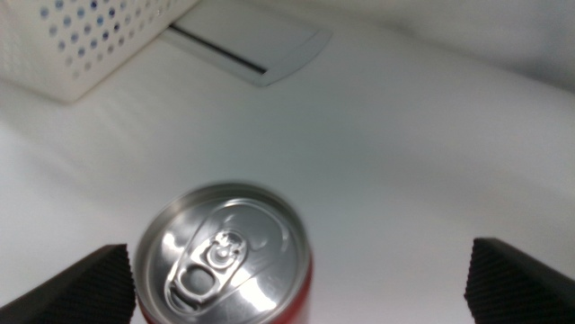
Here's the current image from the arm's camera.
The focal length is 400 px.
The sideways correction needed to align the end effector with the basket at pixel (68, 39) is 0.196 m to the left.
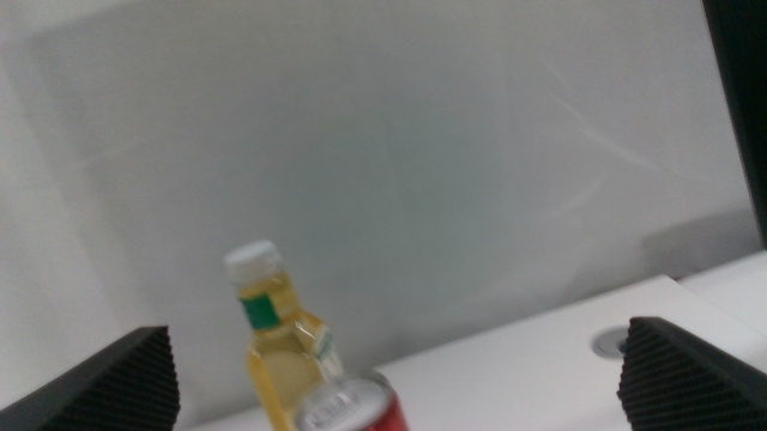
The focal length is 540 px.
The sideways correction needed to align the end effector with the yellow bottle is 0.074 m to the left.
